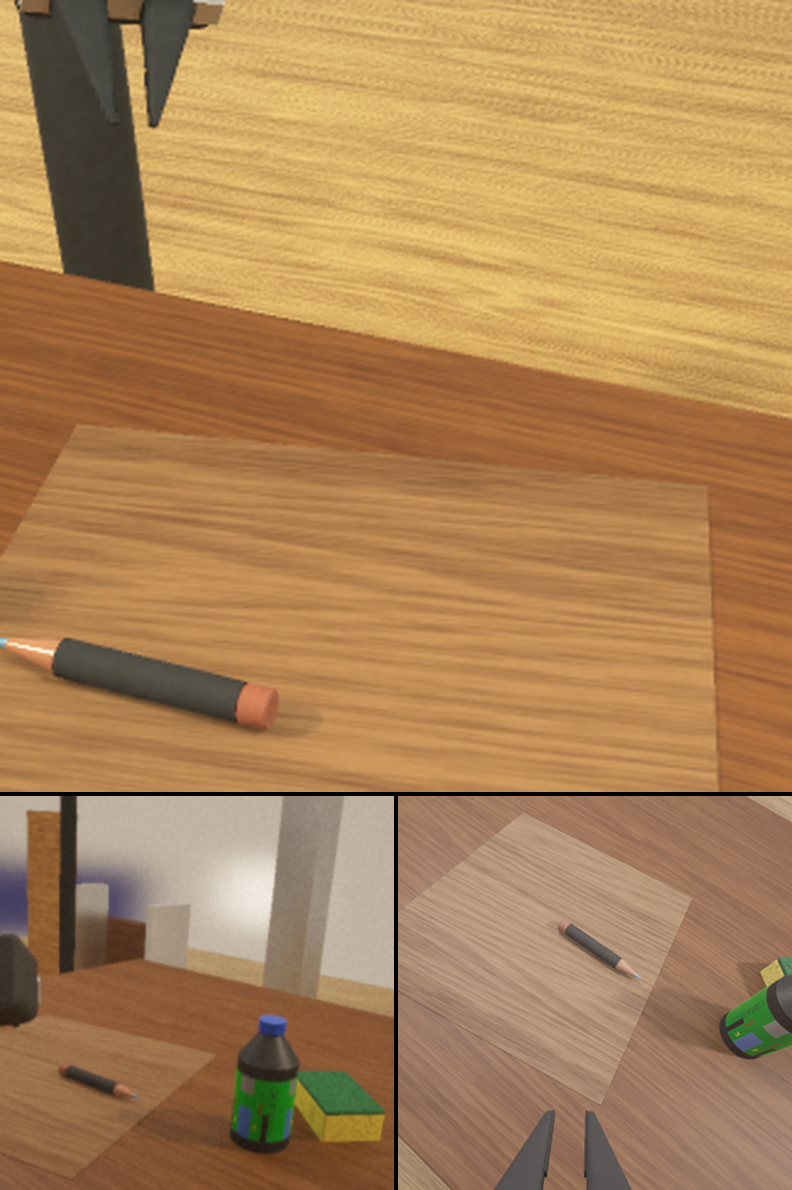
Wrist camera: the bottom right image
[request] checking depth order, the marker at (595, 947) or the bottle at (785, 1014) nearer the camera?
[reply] The bottle
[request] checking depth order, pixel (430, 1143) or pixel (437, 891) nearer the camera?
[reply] Pixel (430, 1143)
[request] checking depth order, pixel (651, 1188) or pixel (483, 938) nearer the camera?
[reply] Pixel (651, 1188)
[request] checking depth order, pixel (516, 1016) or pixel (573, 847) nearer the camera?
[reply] Pixel (516, 1016)
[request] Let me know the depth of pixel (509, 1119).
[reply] Around 283 millimeters
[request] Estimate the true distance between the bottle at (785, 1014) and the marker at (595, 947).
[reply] Around 229 millimeters
